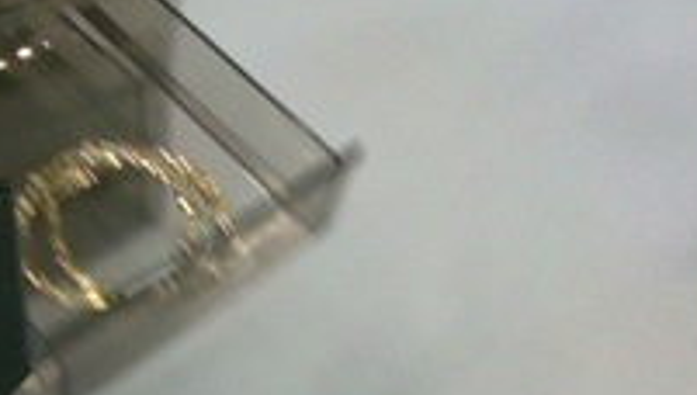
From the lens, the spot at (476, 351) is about 10.3 in away.
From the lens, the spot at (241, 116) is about 7.3 in away.
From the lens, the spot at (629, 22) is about 17.0 in away.
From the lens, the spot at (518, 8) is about 16.4 in away.
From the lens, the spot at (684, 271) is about 12.2 in away.
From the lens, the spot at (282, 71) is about 13.3 in away.
